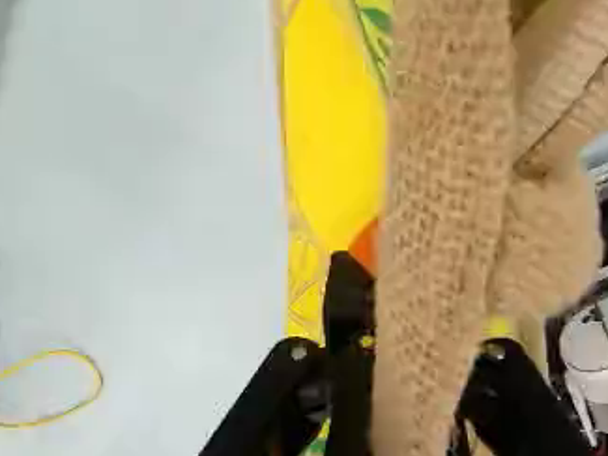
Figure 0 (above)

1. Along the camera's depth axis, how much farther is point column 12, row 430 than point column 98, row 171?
56.8 cm
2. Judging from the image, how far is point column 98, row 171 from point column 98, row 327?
44.1 cm
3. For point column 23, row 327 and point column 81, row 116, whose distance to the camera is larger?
point column 23, row 327
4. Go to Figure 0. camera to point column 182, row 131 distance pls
92.2 cm
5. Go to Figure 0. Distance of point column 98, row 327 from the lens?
126.4 cm
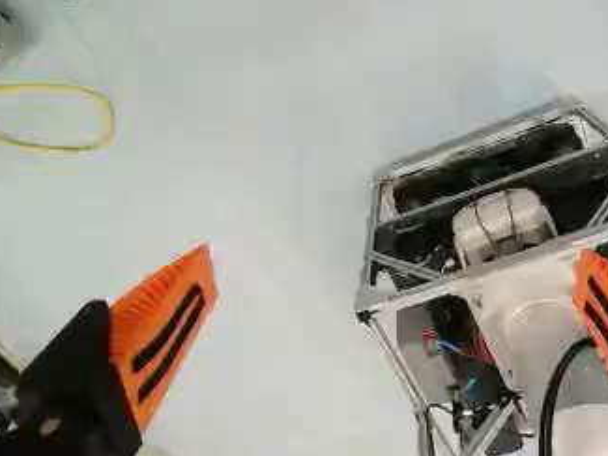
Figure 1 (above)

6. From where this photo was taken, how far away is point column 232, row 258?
149.2 cm
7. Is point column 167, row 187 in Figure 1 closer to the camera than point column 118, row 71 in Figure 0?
no
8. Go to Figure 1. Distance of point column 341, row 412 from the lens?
179.0 cm
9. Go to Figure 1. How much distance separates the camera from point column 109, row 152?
136.5 cm
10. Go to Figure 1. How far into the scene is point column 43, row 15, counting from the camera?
118.5 cm
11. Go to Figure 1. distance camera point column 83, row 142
136.6 cm
